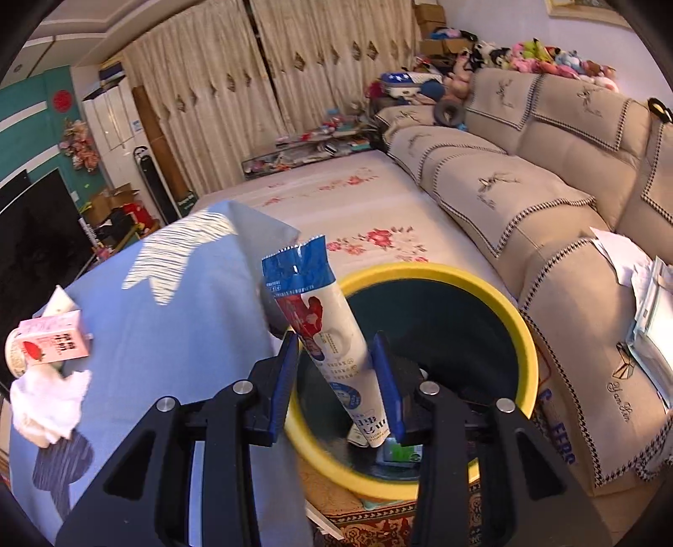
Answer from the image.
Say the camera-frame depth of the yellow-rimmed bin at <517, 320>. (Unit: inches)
roughly 7.6 inches
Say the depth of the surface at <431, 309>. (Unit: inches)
roughly 11.3 inches
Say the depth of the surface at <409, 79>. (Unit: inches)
roughly 59.7 inches
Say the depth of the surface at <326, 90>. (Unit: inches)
roughly 82.9 inches
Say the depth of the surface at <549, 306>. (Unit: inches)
roughly 19.6 inches
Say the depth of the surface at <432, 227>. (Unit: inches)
roughly 43.8 inches
